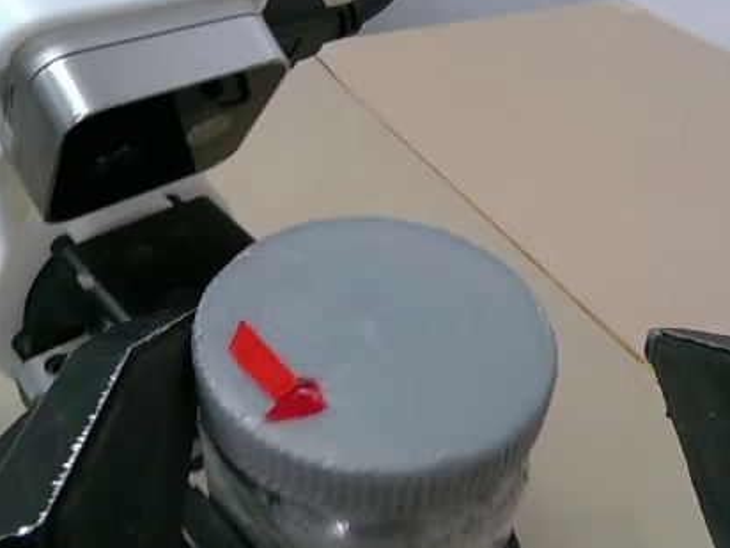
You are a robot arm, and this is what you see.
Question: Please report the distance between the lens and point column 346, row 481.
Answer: It's 0.075 metres away.

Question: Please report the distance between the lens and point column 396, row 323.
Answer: It's 0.091 metres away.

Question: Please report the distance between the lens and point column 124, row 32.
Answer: It's 0.104 metres away.

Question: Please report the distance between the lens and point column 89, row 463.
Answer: It's 0.063 metres away.

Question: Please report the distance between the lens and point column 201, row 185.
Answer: It's 0.157 metres away.

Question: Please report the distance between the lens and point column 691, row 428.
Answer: It's 0.091 metres away.

